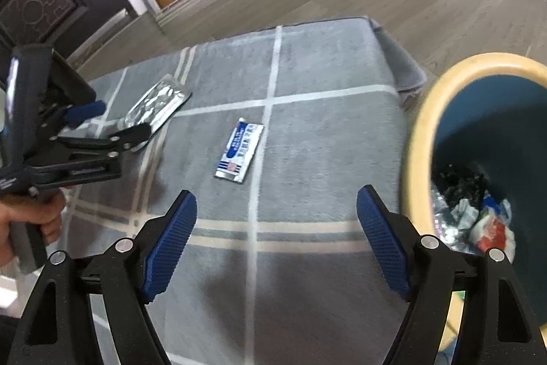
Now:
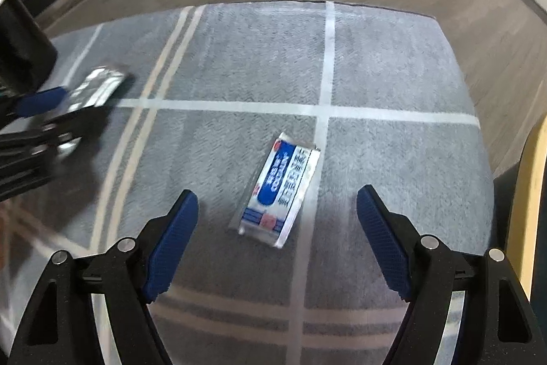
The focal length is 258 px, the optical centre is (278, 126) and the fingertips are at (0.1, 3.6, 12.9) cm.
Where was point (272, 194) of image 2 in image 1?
[234, 151]
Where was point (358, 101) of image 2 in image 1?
[291, 91]
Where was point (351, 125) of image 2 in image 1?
[286, 107]
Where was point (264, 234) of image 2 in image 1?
[229, 174]
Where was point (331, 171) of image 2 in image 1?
[272, 136]
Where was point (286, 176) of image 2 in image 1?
[242, 141]
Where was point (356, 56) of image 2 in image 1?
[292, 62]
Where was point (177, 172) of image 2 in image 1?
[185, 151]
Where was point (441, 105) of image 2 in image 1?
[353, 82]
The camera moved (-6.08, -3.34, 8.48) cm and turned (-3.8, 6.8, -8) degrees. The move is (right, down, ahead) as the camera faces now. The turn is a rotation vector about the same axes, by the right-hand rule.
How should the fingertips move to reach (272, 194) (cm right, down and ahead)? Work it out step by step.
Same point in image 1: (234, 151)
Lens distortion: small
With the camera's turn undone = (234, 151) rotated by (3.8, -6.8, 8) degrees = (200, 126)
Disparity in x = 200 - 272 = -72 px
Pixels from centre = 200 - 278 = -78 px
Depth = (focal length * move right - pixels from centre * move ahead) / disparity = (258 * (-6.08) - (-78) * 8.48) / (-72) = (-1568.64 - (-661.44)) / (-72) = -907.2 / (-72) = 12.6 cm
Right of the camera = (x - centre x) * depth / focal length = (272 - 278) * 12.6 / 258 = -0.3 cm
Down from the camera = (y - centre y) * depth / focal length = (194 - 126) * 12.6 / 258 = 3.3 cm
From the fingertips = (right, down, depth) - fingertips = (-0.3, 3.3, 12.6) - (0.1, 3.6, 12.9) = (-0.4, -0.3, -0.3) cm
Between the fingers? yes
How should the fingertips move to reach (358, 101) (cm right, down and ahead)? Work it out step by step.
Same point in image 1: (291, 91)
Lens distortion: small
With the camera's turn undone = (291, 91) rotated by (3.8, -6.8, 8) degrees = (266, 73)
Disparity in x = 266 - 358 = -92 px
Pixels from centre = 266 - 278 = -12 px
Depth = (focal length * move right - pixels from centre * move ahead) / disparity = (258 * (-6.08) - (-12) * 8.48) / (-92) = (-1568.64 - (-101.76)) / (-92) = -1466.88 / (-92) = 15.9 cm
Right of the camera ~ 5.2 cm
Down from the camera ~ -1.6 cm
From the fingertips = (right, down, depth) - fingertips = (5.2, -1.6, 15.9) - (0.1, 3.6, 12.9) = (5.1, -5.2, 3.0) cm
Between the fingers? no
